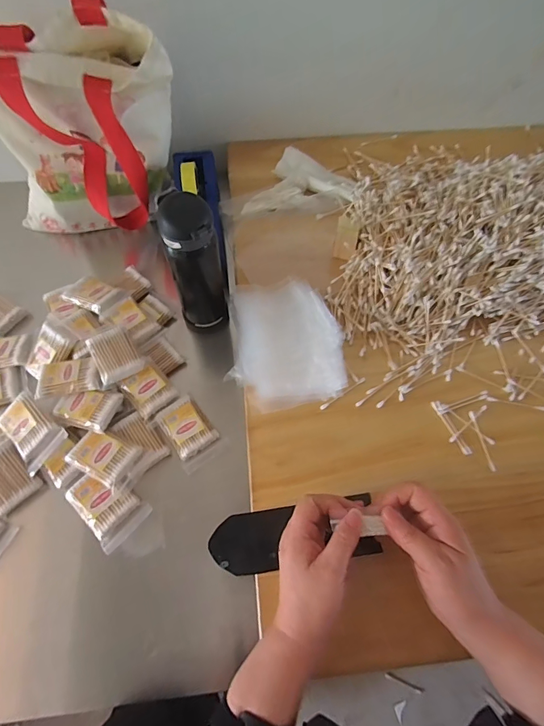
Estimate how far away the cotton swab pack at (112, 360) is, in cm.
52.2
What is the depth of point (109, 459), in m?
0.470
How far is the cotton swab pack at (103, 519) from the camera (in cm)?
46.8
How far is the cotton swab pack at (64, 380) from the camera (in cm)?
50.9
